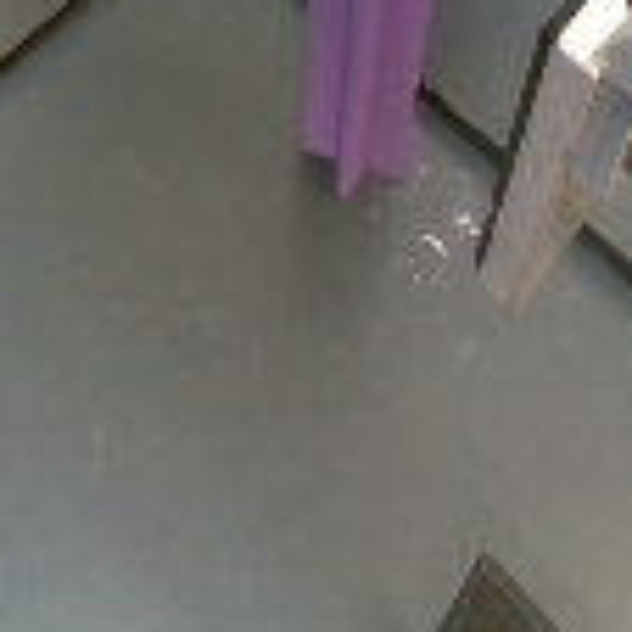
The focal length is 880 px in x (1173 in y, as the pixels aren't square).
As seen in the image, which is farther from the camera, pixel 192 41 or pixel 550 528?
pixel 192 41

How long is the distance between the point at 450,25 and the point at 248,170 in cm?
9.5

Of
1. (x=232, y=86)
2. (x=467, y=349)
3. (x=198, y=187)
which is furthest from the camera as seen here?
(x=232, y=86)

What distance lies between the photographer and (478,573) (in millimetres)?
259

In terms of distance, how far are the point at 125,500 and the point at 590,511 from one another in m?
0.156

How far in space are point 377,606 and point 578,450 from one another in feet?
0.276

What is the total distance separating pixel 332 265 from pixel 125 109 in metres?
0.104

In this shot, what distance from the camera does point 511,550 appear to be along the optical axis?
0.300 meters

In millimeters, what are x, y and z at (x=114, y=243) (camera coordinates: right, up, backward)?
(-79, 22, -338)

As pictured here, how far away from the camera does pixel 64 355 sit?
0.317 metres

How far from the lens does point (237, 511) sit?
0.980 ft

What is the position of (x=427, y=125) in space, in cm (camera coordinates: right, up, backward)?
(4.7, 6.1, -37.1)

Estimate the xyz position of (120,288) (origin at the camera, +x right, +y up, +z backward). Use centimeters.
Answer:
(-7.5, 0.8, -33.0)

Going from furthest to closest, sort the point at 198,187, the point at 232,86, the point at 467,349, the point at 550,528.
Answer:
the point at 232,86 → the point at 198,187 → the point at 467,349 → the point at 550,528

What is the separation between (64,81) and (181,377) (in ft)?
0.403

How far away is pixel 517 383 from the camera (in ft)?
1.066

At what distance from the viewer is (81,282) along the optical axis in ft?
1.082

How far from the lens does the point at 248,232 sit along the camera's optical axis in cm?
34.4

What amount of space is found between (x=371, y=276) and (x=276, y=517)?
0.082m

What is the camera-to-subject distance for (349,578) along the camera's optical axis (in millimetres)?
293

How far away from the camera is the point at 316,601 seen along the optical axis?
0.947 feet

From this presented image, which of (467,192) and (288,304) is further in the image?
(467,192)

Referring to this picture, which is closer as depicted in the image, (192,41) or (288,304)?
(288,304)
